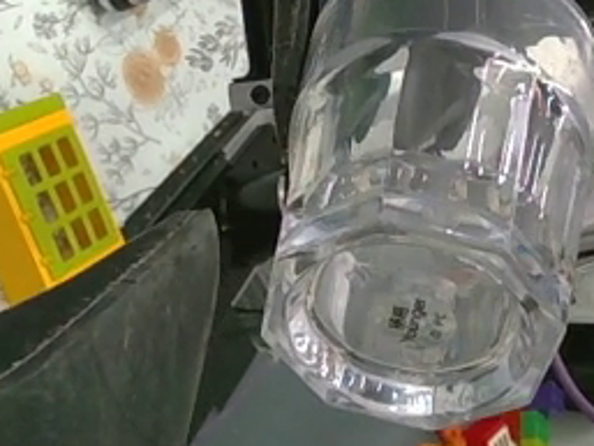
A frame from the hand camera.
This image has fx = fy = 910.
Is the separation between the point at (75, 419) and the camera under 6.1 cm? Return a boolean.
false
Give an estimate of the distance between the point at (142, 35) and the point at (553, 278). Reply in plain English.
The point at (142, 35) and the point at (553, 278) sit about 55.1 cm from each other.
Looking at this photo, is the point at (227, 21) farther from the camera than the point at (553, 278)? Return a boolean.
true
farther from camera: the point at (451, 123) than the point at (88, 276)? Return a boolean.
true
The point at (481, 248) or the point at (142, 35): which one is nearer the camera? Reply in plain English.
Between the point at (142, 35) and the point at (481, 248), the nearer to the camera turns out to be the point at (481, 248).
Please estimate how far the point at (451, 123) lies from the point at (88, 276). Reply in plain English.
distance from the point at (451, 123) to the point at (88, 276) is roughly 6.1 cm
Straight-line distance, the point at (75, 419) to the point at (481, 248)? Reply in plain English.
The real-world distance between the point at (75, 419) and the point at (481, 248) is approximately 6.3 cm.
